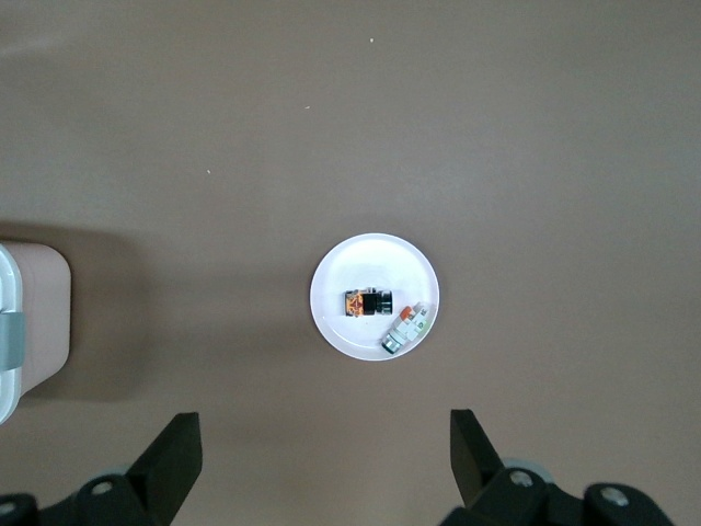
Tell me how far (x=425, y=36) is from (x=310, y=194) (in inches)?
10.74

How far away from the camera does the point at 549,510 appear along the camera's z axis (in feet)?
0.318

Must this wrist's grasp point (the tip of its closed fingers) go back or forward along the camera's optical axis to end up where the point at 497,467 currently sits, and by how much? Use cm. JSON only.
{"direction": "back", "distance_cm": 4.9}

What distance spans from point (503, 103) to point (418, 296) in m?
0.300

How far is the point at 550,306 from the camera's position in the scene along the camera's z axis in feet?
2.053

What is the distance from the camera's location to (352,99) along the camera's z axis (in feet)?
1.958

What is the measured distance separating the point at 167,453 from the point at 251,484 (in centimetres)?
60.8

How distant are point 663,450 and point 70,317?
3.020 ft

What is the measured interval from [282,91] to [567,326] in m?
0.539

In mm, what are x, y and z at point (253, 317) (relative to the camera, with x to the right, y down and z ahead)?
(-147, 77, 625)

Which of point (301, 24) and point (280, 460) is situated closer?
point (301, 24)

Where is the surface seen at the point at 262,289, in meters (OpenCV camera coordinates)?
(-0.133, 0.037, 0.621)

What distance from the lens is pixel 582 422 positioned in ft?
2.109

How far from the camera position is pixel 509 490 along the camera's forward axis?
0.100 m

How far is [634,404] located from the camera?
2.102 feet

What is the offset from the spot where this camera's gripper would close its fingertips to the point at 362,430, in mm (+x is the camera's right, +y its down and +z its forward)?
(24, 191, 478)

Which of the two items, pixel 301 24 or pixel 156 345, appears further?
pixel 156 345

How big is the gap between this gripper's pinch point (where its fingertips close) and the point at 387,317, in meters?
0.464

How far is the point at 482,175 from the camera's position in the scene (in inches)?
23.93

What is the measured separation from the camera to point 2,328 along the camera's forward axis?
0.464m

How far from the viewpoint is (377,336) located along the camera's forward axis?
24.64 inches

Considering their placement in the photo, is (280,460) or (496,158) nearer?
(496,158)

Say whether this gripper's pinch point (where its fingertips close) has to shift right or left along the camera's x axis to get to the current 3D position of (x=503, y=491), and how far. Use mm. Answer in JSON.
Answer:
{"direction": "right", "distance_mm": 47}

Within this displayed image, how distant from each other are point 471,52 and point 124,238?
56.4 cm

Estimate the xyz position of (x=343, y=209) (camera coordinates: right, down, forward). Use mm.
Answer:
(-14, -79, 611)
